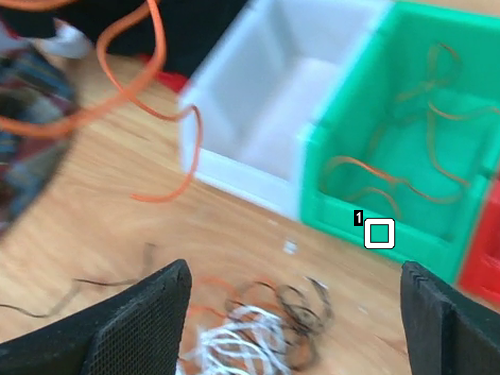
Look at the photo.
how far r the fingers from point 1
0.170 m away.
